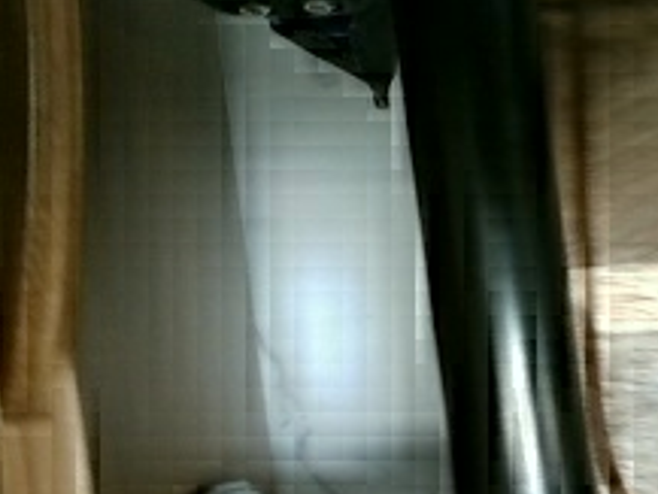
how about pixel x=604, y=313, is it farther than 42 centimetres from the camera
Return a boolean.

False

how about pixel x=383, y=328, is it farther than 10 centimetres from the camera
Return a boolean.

True

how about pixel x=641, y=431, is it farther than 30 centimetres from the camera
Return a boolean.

False

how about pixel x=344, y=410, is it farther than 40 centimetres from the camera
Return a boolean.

False

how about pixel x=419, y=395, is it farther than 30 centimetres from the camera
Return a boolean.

False

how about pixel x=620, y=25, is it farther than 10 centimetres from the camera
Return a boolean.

True

